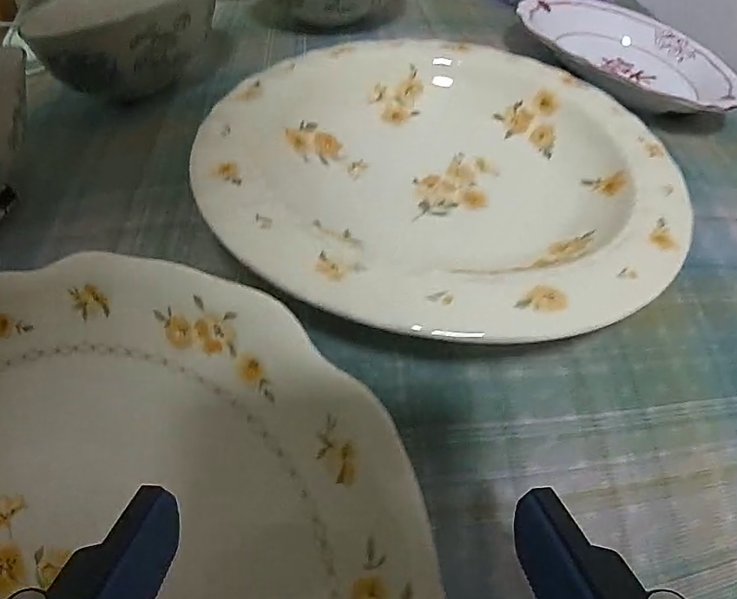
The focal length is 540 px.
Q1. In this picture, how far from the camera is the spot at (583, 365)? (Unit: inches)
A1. roughly 7.1 in

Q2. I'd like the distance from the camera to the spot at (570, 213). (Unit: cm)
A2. roughly 21.3 cm

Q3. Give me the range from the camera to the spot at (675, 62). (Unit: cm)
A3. roughly 34.6 cm

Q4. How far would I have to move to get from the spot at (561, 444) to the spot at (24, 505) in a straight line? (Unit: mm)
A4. roughly 170 mm

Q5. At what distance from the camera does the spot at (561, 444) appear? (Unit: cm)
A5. roughly 16.0 cm

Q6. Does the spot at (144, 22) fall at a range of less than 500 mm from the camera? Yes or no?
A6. yes

